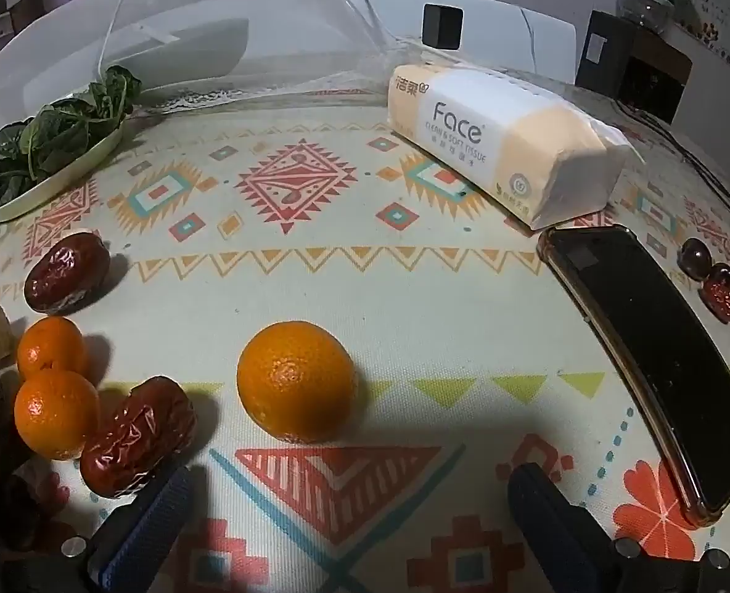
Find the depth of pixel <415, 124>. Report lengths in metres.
Approx. 0.232 meters
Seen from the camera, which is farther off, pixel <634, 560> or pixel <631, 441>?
Pixel <631, 441>
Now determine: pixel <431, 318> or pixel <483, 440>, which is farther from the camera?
Pixel <431, 318>
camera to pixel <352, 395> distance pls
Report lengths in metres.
Approx. 0.105 meters
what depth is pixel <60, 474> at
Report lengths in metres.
Approx. 0.098 meters
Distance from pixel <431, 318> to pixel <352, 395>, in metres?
Approx. 0.059 meters
